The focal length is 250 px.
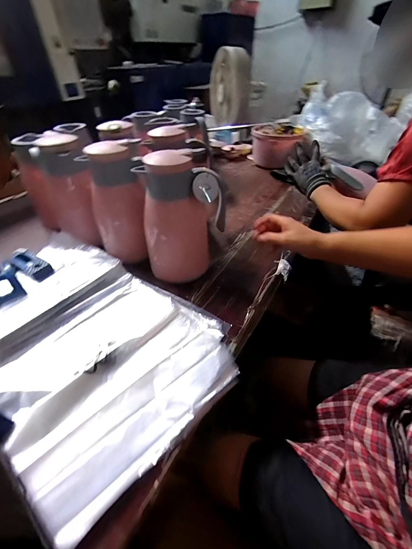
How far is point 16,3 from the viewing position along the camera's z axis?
4.947 ft

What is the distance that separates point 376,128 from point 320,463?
1.301 meters

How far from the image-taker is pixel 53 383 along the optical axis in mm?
384

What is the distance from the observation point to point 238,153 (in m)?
1.232

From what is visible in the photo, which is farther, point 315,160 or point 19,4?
point 19,4

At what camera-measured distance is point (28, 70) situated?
1662 mm

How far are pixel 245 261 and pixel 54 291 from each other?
434 mm

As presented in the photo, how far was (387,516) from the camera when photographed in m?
0.309

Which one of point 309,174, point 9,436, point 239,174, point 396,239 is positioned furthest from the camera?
point 239,174

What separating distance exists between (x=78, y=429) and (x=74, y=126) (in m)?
0.851

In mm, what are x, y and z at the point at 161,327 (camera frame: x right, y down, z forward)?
(-82, 98, 456)

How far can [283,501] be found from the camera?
345 millimetres

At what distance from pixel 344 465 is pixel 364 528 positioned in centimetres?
8.4

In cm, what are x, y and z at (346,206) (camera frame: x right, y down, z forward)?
(36.4, -17.6, 64.0)

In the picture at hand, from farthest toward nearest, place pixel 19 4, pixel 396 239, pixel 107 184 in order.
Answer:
pixel 19 4
pixel 107 184
pixel 396 239

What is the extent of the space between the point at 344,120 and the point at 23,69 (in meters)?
1.951

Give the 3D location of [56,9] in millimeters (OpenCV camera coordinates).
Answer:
(-975, -1723, 1696)

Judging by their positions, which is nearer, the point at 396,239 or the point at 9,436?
the point at 9,436

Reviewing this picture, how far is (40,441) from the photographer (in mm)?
324

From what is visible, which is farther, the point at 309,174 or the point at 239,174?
the point at 239,174

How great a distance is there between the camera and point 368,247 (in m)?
0.415

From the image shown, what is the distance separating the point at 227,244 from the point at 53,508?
0.584m

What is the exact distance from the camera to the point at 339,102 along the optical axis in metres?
1.099
